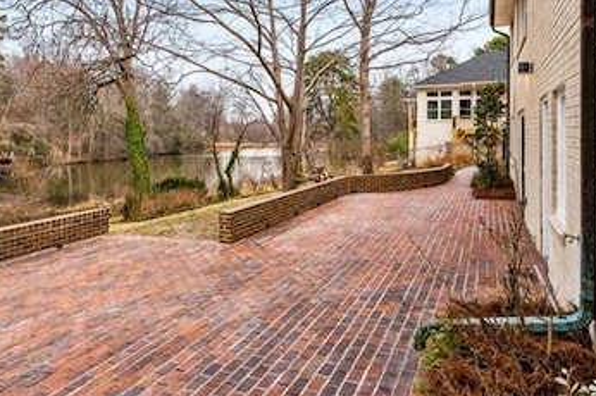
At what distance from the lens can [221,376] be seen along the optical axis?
13.3 feet

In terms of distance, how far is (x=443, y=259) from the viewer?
7.65m

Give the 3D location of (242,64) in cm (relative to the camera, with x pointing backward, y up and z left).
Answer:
(-1414, 352, 148)

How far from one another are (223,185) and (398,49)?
291 inches

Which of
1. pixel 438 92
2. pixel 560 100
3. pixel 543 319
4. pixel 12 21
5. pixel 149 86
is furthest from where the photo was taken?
pixel 438 92

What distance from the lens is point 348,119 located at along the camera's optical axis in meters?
32.1

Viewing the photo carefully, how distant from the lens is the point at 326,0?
14.2 meters

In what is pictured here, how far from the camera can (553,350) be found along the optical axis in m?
3.76

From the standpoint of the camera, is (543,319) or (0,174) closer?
(543,319)

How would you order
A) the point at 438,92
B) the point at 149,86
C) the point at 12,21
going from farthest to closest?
the point at 438,92
the point at 149,86
the point at 12,21

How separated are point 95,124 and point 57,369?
72.5 ft

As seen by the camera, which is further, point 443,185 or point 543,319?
point 443,185

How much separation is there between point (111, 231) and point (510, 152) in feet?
36.4

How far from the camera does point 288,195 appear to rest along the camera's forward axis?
11270 mm

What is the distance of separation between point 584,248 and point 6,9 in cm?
1369

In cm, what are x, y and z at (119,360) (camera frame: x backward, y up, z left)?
(-426, -121, 135)

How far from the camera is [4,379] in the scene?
3912mm

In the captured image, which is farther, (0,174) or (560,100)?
(0,174)

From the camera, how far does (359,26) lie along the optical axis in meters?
15.4

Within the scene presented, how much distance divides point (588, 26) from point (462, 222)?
740 centimetres

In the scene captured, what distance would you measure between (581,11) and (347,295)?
3517 mm

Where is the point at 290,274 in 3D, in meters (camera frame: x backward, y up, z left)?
(-6.88, -0.90, 0.11)

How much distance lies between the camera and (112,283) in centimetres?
643
